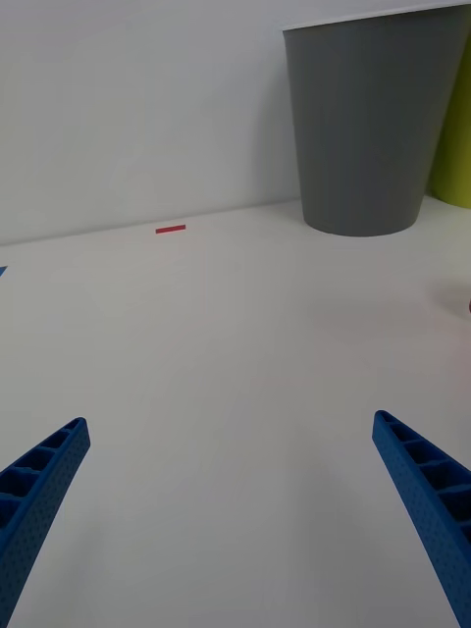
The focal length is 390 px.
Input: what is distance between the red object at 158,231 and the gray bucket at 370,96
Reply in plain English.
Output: A string stretched from the red object at 158,231 to the gray bucket at 370,96 would measure 334 mm.
